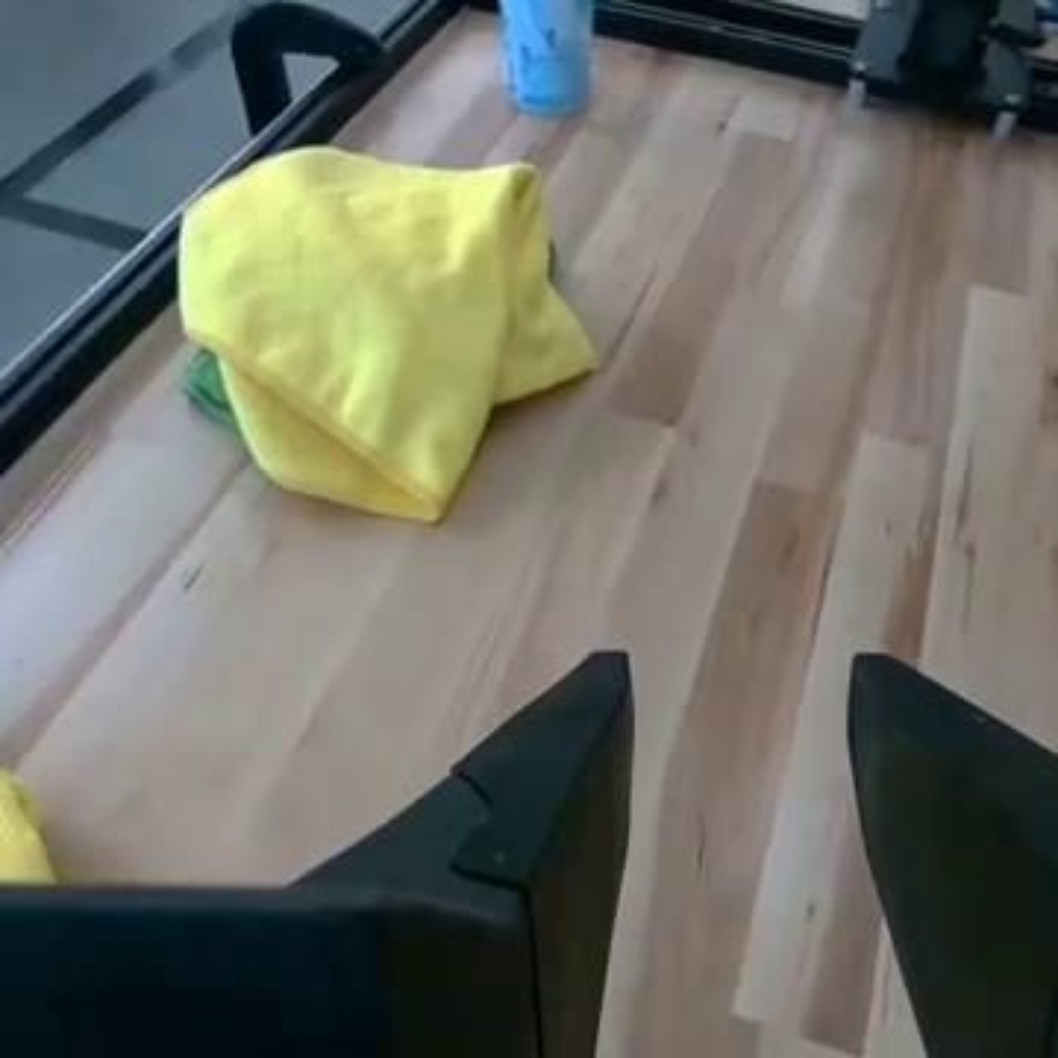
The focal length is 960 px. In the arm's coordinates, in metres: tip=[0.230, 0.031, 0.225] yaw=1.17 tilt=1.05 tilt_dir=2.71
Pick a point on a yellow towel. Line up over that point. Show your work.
Yellow towel: at (374, 307)
Spot straight below the gripper: below the picture
Offset right in the picture ~ -0.128 m
Offset up in the picture ~ 0.287 m
Picture right, in the arm's axes = (cos(yaw), sin(yaw)) = (cos(1.17), sin(1.17)) = (0.390, 0.921)
Picture up, in the arm's axes = (-sin(yaw), cos(yaw)) = (-0.921, 0.390)
Move = offset right * picture right + offset up * picture up = -0.128 * (0.390, 0.921) + 0.287 * (-0.921, 0.390) = (-0.314, -0.006) m
New position = tip + move = (0.230, 0.031) + (-0.314, -0.006) = (-0.084, 0.025) m
Length of the move = sqrt((-0.314)**2 + (-0.006)**2) = 0.314 m
Lined up already (within 0.02 m)? 0.314 >= 0.02, so no
